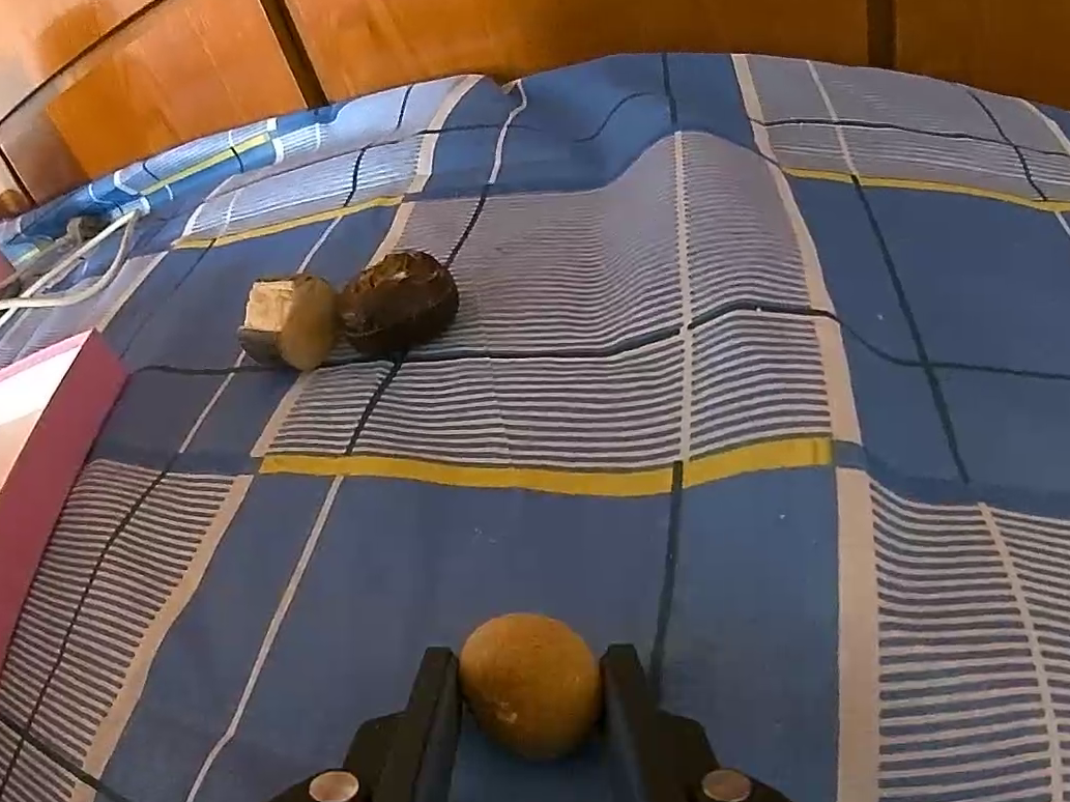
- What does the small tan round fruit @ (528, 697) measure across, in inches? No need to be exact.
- About 1 in.
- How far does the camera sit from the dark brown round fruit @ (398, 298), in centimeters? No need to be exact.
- Somewhere near 19 cm.
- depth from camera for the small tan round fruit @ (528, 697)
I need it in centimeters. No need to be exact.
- The small tan round fruit @ (528, 697) sits about 11 cm away.
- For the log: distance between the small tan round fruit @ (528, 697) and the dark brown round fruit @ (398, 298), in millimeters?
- About 139 mm apart.
